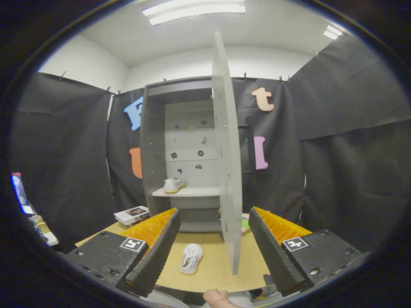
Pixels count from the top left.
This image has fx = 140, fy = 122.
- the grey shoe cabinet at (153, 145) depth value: 71.7 cm
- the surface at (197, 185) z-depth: 82.1 cm
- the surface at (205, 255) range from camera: 47.1 cm
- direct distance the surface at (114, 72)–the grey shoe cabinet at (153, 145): 174.3 cm
